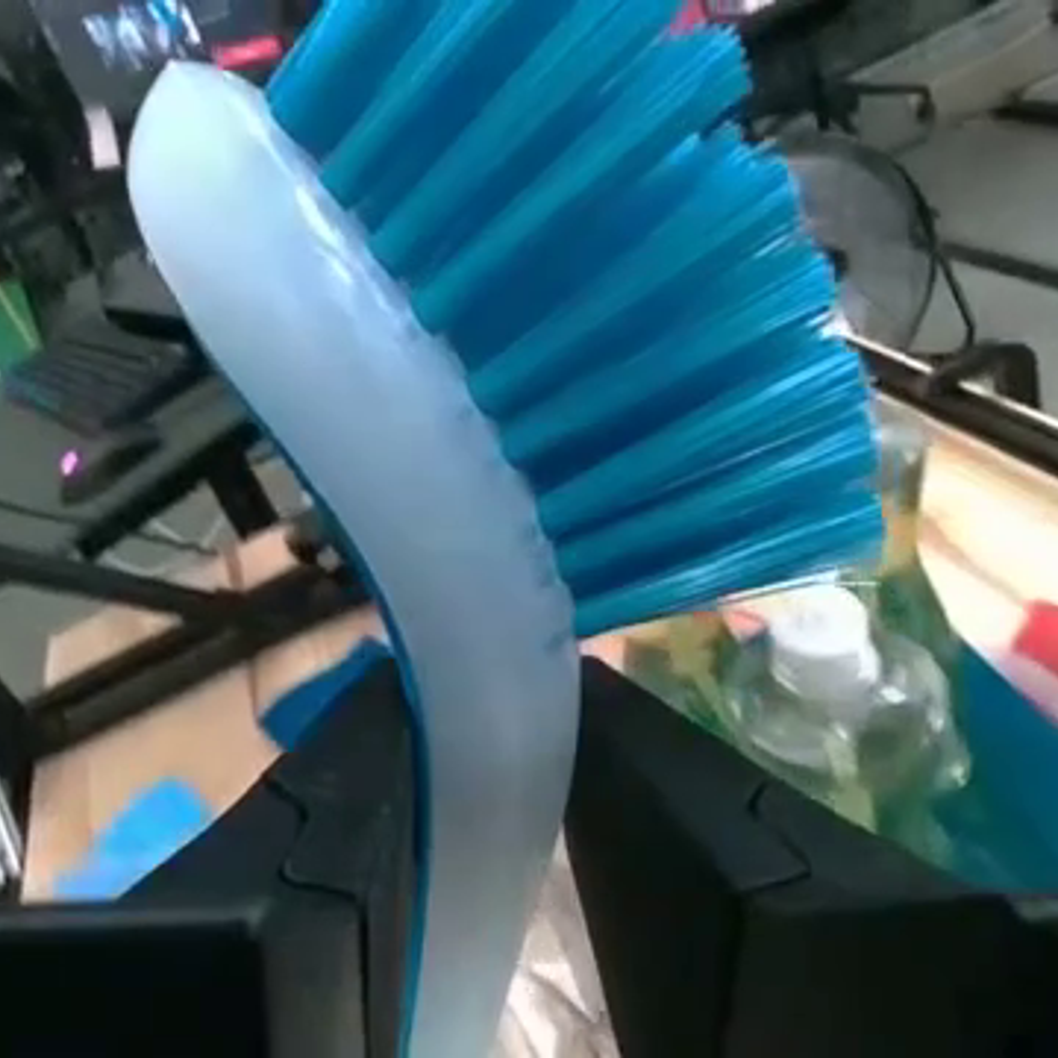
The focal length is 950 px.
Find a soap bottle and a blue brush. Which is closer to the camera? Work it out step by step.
Soap bottle: at (836, 689), depth ≈ 26.9 cm
Blue brush: at (495, 274), depth ≈ 7.4 cm
Depths: 7.4 < 26.9
Answer: blue brush
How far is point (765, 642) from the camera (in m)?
0.295
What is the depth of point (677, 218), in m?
0.076
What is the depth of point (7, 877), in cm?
65.8
